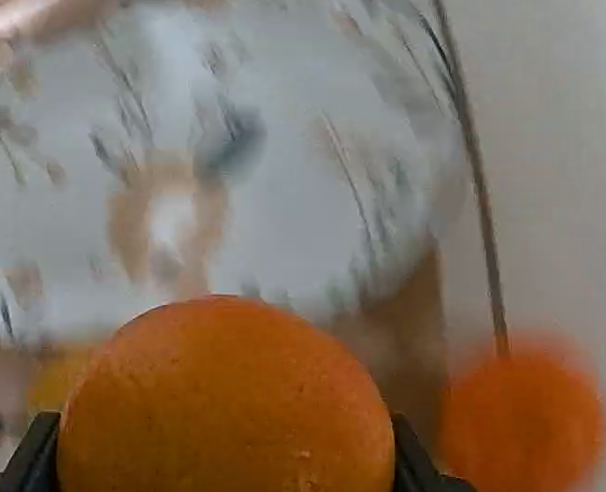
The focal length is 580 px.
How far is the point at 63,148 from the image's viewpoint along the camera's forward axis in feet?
0.887

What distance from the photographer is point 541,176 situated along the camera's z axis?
217 mm

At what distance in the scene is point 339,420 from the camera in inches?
3.27

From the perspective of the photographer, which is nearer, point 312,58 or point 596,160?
point 596,160

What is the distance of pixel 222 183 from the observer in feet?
0.802

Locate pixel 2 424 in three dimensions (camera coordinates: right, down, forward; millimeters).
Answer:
(-153, 92, 258)

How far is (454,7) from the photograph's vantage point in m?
0.239

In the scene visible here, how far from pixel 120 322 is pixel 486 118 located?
0.177 metres

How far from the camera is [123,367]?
86 mm

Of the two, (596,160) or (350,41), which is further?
(350,41)

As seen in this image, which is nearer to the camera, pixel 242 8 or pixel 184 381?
pixel 184 381

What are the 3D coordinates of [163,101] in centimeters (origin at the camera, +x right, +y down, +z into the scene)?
(-6.4, -6.8, 26.0)

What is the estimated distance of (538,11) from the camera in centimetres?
23.1

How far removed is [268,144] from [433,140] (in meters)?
0.069

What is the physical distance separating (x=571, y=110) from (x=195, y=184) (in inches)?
6.50

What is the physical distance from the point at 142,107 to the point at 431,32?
13.8cm

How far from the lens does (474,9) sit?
0.237 metres

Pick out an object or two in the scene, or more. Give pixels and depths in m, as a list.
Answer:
- bright orange (225, 454): 0.077 m
